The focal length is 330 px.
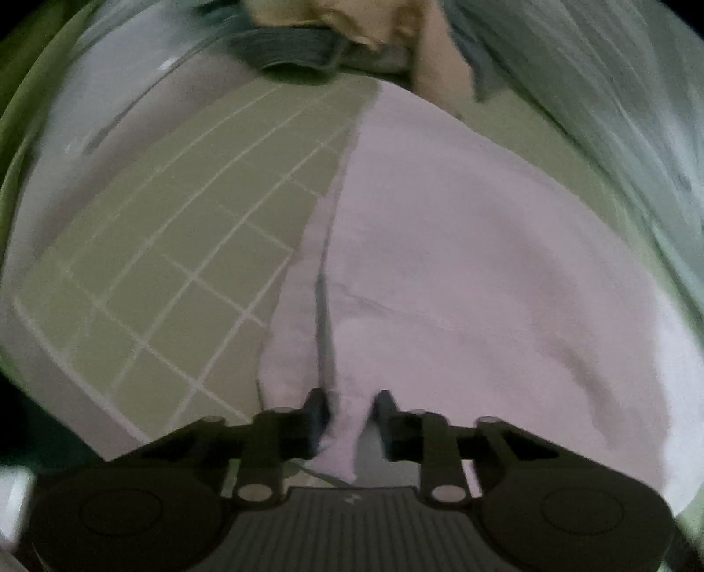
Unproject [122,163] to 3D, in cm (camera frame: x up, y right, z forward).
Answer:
(10.9, -16.8, 17.9)

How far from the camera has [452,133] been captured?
27.0cm

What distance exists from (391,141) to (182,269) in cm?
19.1

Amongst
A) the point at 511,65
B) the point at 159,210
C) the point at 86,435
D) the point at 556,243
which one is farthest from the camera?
the point at 511,65

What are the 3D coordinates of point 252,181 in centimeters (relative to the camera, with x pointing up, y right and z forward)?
(8.8, -6.8, 20.4)

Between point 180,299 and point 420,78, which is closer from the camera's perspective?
point 180,299

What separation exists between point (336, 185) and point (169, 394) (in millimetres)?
170

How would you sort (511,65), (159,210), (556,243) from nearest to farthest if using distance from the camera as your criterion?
(159,210) → (556,243) → (511,65)

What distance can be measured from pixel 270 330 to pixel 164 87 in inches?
9.87

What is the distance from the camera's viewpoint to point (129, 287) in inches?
6.24

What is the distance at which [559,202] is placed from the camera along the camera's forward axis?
0.937 ft

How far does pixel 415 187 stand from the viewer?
23.1cm

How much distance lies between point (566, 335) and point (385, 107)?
9.93 inches

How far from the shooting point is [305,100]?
0.813 feet

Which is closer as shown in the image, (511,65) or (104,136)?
(104,136)

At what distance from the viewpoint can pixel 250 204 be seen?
199 millimetres

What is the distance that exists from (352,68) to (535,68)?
12.52 inches

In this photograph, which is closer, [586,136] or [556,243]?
[556,243]

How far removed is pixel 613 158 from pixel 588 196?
0.599 ft

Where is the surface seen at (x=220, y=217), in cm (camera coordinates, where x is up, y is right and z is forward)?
(5.9, -8.3, 18.9)

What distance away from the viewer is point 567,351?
210 mm

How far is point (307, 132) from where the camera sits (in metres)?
0.234

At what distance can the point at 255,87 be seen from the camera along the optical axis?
238 mm
